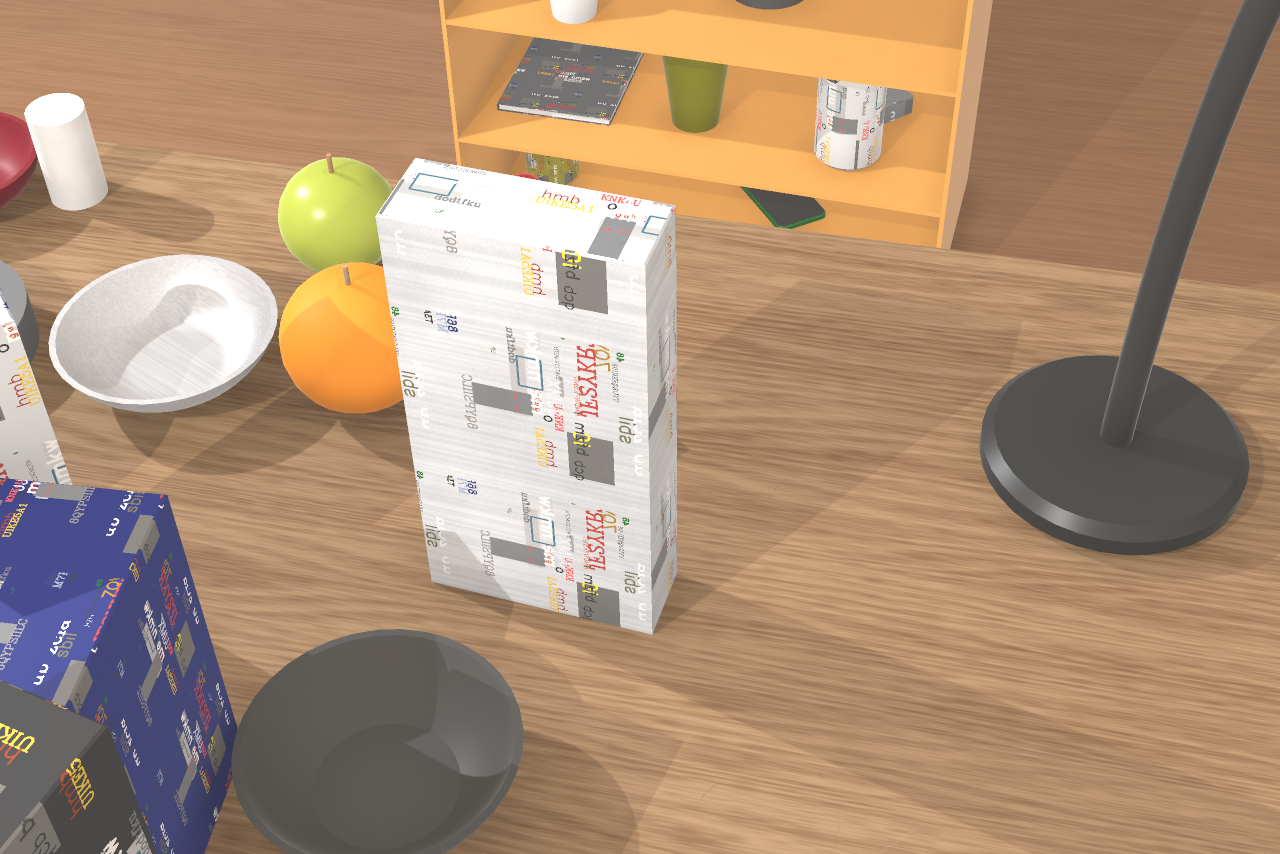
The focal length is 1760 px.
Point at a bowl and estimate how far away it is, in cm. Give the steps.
Position in the image: (378, 746)
Opposite edges: (234, 741), (522, 741)
Apparent size = 522 − 234 = 288 px
Physical size ≈ 10.7 cm
Depth = focal length × physical size ÷ apparent size = 1760 × 10.7 ÷ 288 = 65.4 cm
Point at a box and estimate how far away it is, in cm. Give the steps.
Position in the image: (538, 386)
Opposite edges: (403, 396), (676, 396)
Apparent size = 676 − 403 = 273 px
Physical size ≈ 10.4 cm
Depth = focal length × physical size ÷ apparent size = 1760 × 10.4 ÷ 273 = 67.0 cm
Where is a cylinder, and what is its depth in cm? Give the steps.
Position in the image: (66, 151)
Opposite edges: (49, 94), (85, 208)
Apparent size = √((85 − 49)² + (208 − 94)²) = 120 px
Physical size ≈ 6.1 cm
Depth = focal length × physical size ÷ apparent size = 1760 × 6.1 ÷ 120 = 89.5 cm
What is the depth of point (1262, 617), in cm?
72.6
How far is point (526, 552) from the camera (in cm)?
71.2
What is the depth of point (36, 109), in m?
0.907
